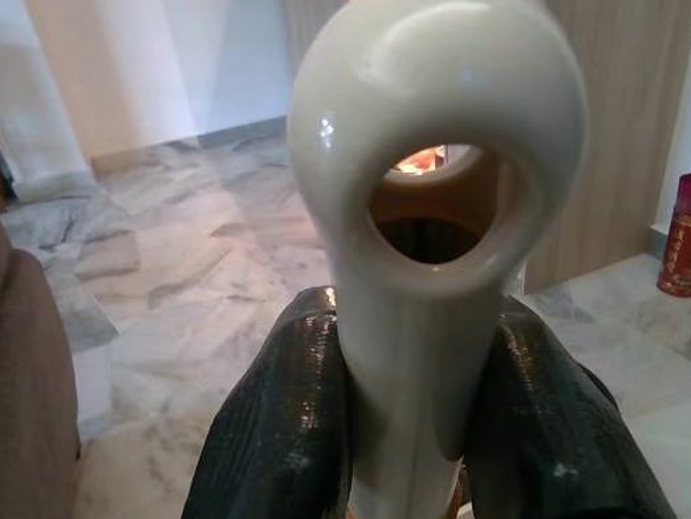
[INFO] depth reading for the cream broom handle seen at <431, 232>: 6.9 cm
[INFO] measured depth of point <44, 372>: 87.9 cm
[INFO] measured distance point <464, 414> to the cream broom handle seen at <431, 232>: 2.7 cm
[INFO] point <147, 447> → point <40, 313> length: 36.1 cm
